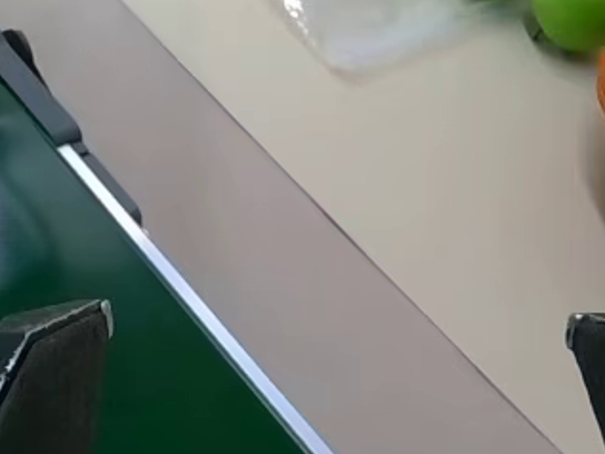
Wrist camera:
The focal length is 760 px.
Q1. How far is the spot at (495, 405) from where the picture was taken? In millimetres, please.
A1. Maybe 332 millimetres.

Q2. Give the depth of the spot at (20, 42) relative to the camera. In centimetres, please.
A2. I'd estimate 36.0 centimetres.

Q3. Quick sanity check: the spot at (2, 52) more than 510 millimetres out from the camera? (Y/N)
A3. N.

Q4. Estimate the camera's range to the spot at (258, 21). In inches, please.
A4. The depth is 19.3 inches.

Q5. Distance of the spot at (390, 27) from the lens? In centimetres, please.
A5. I'd say 51.7 centimetres.

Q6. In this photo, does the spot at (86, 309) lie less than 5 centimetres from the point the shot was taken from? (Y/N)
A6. N.

